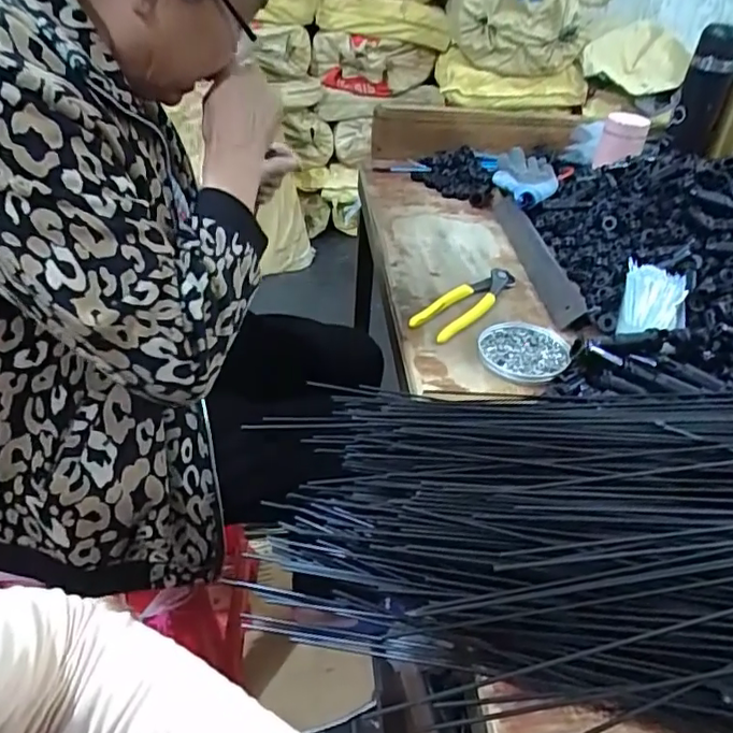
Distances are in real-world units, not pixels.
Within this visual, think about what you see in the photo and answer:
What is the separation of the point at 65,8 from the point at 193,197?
0.854ft

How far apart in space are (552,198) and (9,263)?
0.679m

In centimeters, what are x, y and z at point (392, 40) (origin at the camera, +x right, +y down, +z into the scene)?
(8.4, -104.7, 196.8)

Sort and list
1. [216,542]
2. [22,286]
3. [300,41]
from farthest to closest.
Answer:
[300,41] > [216,542] > [22,286]

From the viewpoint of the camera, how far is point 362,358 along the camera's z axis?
3.043 ft

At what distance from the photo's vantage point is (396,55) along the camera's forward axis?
2.030m

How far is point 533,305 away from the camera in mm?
701

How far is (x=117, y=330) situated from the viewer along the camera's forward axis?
1.583 feet

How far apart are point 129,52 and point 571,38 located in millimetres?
1548

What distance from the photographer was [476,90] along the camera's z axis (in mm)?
1834

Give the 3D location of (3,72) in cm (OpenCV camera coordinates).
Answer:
(-25.0, -20.3, 42.3)

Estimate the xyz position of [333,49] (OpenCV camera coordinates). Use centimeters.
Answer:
(-11.0, -106.5, 206.5)

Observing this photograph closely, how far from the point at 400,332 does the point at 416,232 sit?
231mm

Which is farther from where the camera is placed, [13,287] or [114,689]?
[13,287]

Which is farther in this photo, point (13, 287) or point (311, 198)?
point (311, 198)

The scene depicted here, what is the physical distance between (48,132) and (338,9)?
178.2 cm

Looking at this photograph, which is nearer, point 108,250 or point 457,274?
point 108,250

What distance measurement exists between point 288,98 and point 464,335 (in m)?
1.728

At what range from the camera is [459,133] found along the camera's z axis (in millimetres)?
1005

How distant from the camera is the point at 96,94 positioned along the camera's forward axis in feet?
1.605

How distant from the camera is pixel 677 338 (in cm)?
57.6

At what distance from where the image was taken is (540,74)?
180.3 centimetres

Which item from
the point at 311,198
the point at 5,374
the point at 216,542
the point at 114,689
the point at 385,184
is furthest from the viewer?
the point at 311,198
